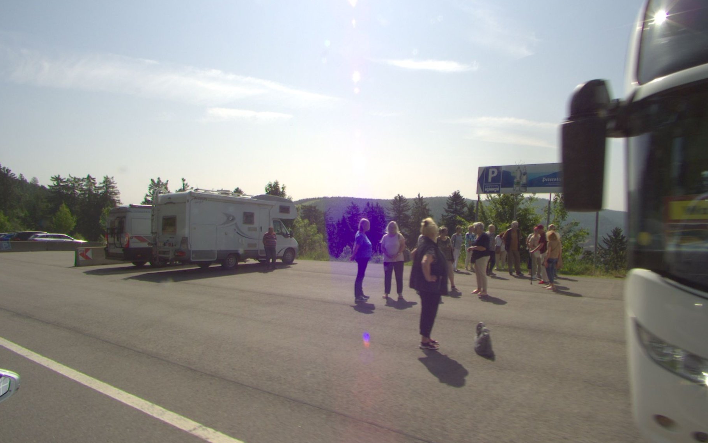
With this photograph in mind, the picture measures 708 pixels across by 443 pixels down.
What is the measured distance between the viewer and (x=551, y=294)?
915 centimetres

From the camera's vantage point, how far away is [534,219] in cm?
1940

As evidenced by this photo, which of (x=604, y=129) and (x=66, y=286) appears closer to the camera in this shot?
(x=604, y=129)

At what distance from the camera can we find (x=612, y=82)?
171cm

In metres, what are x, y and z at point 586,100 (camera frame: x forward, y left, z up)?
(1.72, -1.05, 0.52)

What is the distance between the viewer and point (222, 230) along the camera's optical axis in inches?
582

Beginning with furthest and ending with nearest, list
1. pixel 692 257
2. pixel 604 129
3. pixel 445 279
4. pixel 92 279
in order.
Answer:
pixel 92 279 → pixel 445 279 → pixel 692 257 → pixel 604 129

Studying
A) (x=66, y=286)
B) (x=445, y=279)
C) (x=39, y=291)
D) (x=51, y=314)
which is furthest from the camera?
(x=66, y=286)

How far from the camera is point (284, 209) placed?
17687mm

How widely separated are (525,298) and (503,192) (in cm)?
938

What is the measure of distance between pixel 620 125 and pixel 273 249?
14.3 m

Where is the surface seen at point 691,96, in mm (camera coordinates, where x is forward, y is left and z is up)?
(1819, -1614, 572)

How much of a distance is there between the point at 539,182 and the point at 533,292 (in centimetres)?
834

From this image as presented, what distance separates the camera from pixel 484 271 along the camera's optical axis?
895cm

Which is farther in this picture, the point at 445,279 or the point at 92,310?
the point at 92,310

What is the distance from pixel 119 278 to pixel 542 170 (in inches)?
654

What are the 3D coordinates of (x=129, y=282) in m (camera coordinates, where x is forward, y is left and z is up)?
(11.60, 6.77, -1.77)

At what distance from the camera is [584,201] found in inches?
68.4

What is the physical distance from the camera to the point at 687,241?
1.86m

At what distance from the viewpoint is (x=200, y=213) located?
1404 cm

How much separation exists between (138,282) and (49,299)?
2.89 m

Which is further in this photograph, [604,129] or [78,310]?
[78,310]

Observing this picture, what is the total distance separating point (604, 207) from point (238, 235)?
48.7 ft
